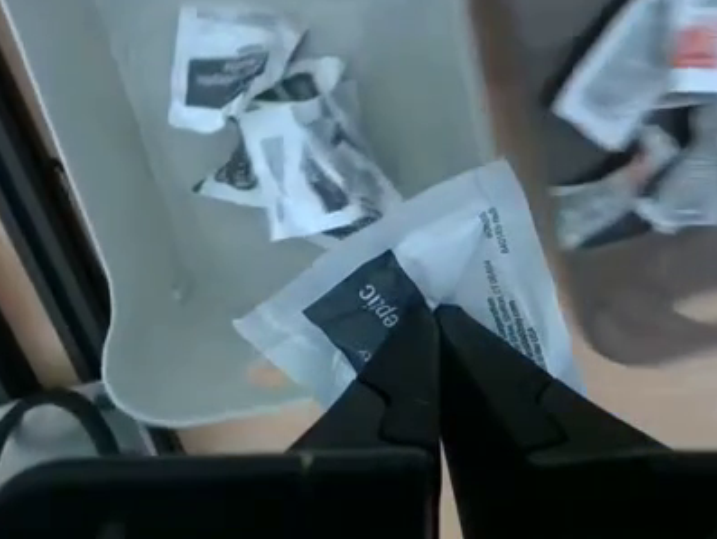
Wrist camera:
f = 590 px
[request] How wide is the white packet @ (235, 44), so I know how far to open the claw? [cm] No need to be exact.
[reply] 4 cm.
